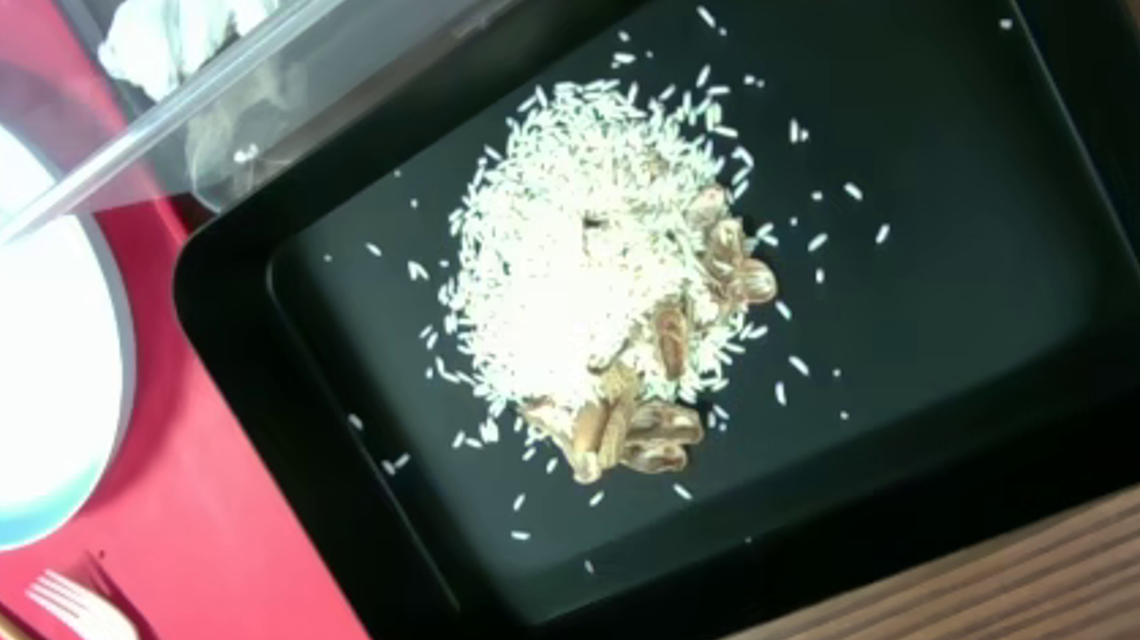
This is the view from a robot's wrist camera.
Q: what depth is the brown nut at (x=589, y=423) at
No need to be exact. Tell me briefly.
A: 29 centimetres, roughly.
